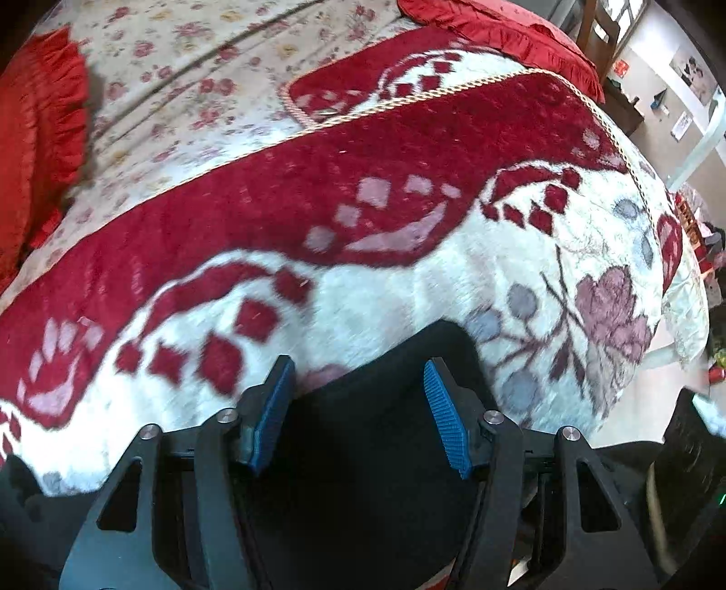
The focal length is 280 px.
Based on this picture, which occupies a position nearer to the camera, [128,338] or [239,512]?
[239,512]

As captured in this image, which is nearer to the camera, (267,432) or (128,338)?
(267,432)

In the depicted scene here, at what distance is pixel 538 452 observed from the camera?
65mm

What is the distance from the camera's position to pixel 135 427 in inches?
3.83

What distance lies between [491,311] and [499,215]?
86mm

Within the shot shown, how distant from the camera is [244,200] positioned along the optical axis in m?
0.164

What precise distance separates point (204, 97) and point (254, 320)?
0.319 metres

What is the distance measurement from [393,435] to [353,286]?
0.267 feet

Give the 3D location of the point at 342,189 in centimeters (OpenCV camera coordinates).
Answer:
(-1.2, -7.5, 18.4)

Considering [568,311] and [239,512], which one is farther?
[568,311]

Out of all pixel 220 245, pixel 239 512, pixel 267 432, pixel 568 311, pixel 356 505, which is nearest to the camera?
pixel 239 512

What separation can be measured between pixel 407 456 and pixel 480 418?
0.053m

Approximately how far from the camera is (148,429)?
0.063m

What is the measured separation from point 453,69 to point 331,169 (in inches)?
9.13

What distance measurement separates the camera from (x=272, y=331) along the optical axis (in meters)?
0.132

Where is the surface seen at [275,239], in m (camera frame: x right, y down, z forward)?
(-0.049, -0.033, 0.154)

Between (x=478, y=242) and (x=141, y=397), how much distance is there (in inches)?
8.87

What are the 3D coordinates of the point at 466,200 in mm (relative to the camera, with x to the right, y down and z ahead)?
(80, -73, 192)

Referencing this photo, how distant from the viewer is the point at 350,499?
0.335 ft

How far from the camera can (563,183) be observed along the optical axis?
7.48 inches

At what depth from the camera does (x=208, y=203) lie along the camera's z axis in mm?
161

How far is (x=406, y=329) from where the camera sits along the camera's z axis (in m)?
0.152

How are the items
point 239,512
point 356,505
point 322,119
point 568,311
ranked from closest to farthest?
point 239,512 < point 356,505 < point 568,311 < point 322,119
